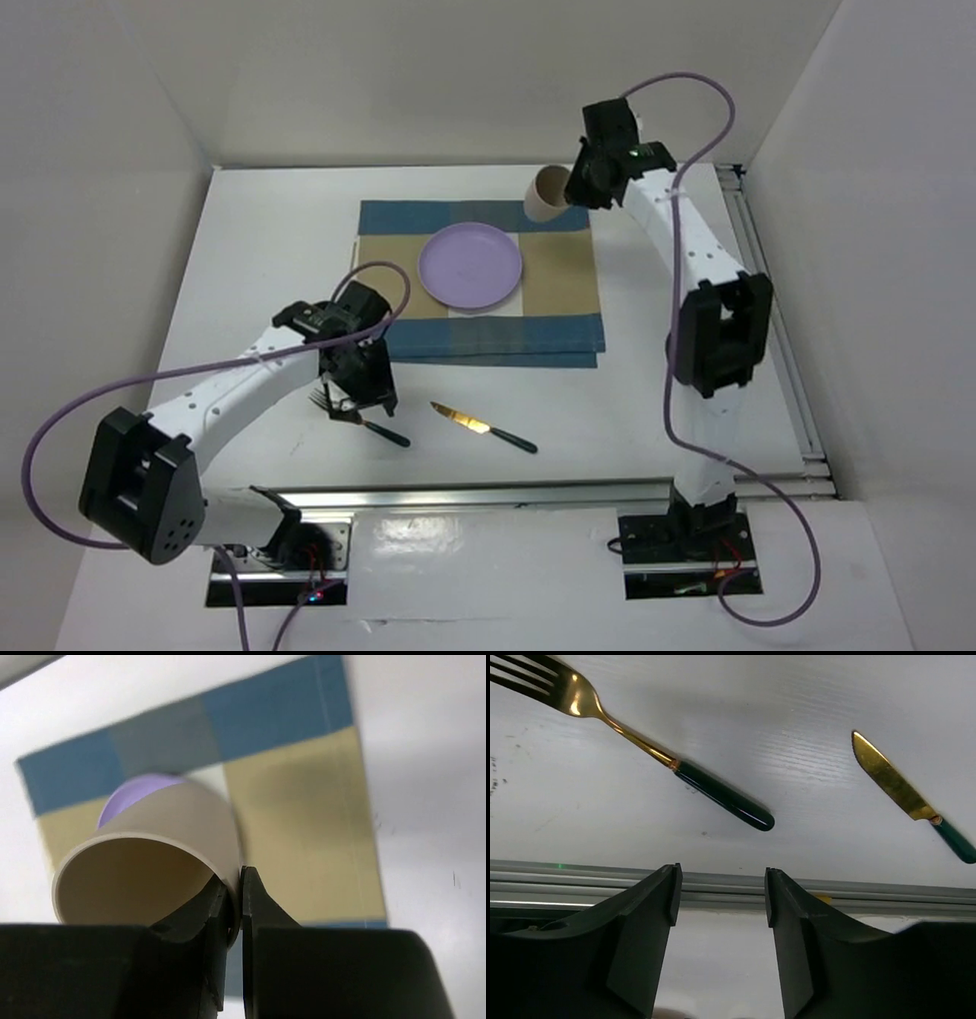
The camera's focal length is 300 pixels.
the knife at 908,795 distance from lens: 22.2 centimetres
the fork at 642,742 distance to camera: 17.4 centimetres
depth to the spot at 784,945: 10.9 centimetres
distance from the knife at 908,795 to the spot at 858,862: 7.4 centimetres
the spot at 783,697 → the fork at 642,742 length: 8.5 centimetres
